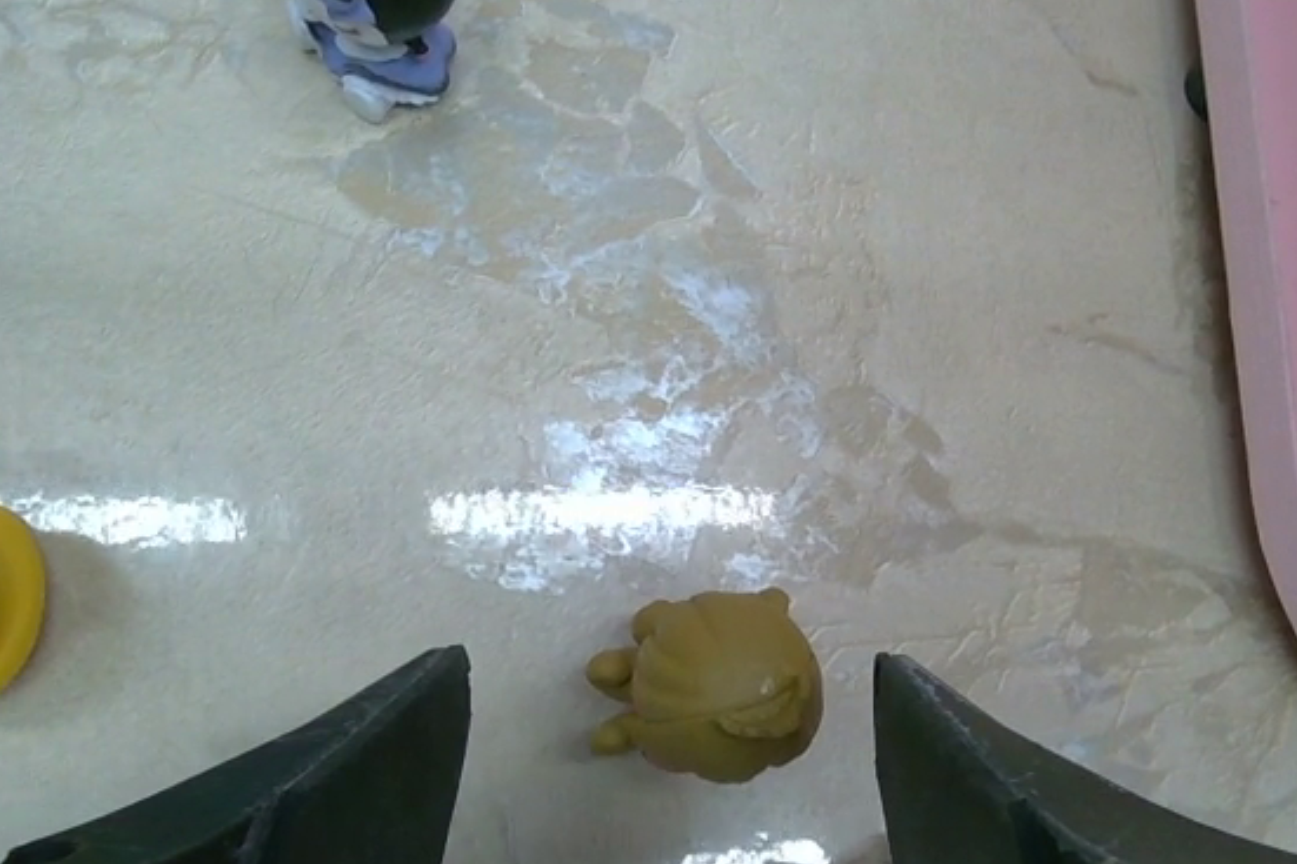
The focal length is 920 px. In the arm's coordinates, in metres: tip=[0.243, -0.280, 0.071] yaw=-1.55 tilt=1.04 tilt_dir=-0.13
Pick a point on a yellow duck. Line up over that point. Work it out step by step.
Yellow duck: at (721, 688)
Spot straight below the gripper: (650, 685)
Gap right in the picture ~ 0.011 m
Gap up in the picture ~ 0.000 m
Picture right, in the arm's axes = (cos(yaw), sin(yaw)) = (cos(-1.55), sin(-1.55)) = (0.021, -1.000)
Picture up, in the arm's axes = (-sin(yaw), cos(yaw)) = (1.000, 0.021)
Move = gap right * picture right + gap up * picture up = 0.011 * (0.021, -1.000) + 0.000 * (1.000, 0.021) = (0.000, -0.011) m
Target = tip + move = (0.243, -0.280) + (0.000, -0.011) = (0.243, -0.291) m
Distance to move = sqrt(0.000**2 + (-0.011)**2) = 0.011 m
Lined up before moving (within 0.02 m)? 0.011 < 0.02, so yes
